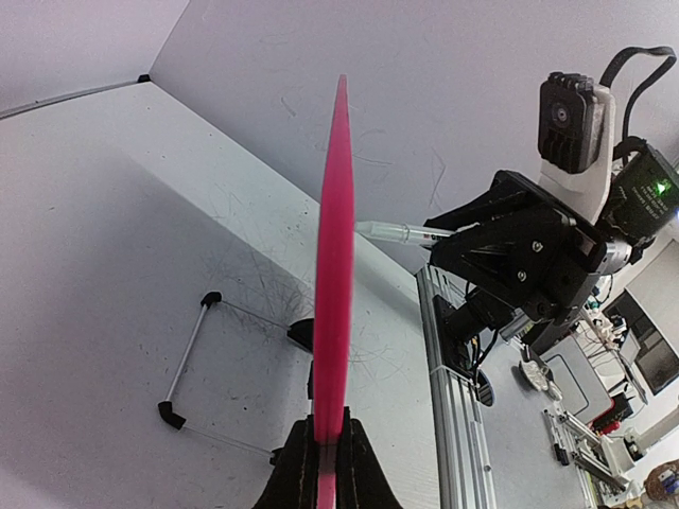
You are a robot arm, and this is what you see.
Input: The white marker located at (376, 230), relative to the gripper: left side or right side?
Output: Right.
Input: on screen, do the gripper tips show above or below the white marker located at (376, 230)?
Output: In the image, the gripper tips are below the white marker located at (376, 230).
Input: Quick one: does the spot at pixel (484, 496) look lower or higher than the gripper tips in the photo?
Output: The spot at pixel (484, 496) is lower in the photo.
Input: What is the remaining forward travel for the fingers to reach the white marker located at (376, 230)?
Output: That'd be 3.7 inches.
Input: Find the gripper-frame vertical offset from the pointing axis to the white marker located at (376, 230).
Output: Shift 0.9 inches up.
